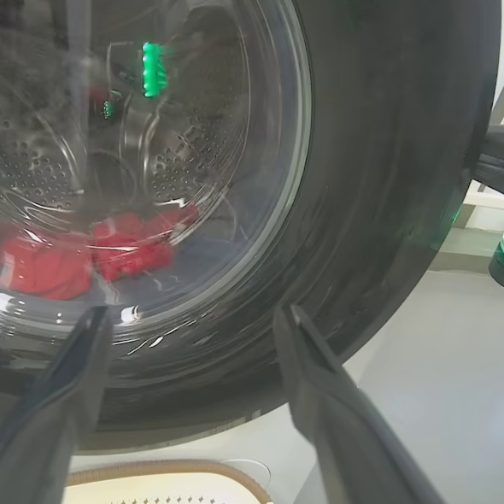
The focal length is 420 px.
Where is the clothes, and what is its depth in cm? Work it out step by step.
Location: (48, 261)
Edges: (2, 266), (91, 266)
Size in pixels = 91 - 2 = 89 px
Real size ≈ 7.2 cm
Distance from the camera = focal length · real size / size in pixels = 420 · 7.2 / 89 = 34.0 cm
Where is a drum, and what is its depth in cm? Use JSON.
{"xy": [22, 165], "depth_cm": 33.7}
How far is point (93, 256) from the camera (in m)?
0.374
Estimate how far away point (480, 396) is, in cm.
86.9
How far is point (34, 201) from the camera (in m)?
0.351
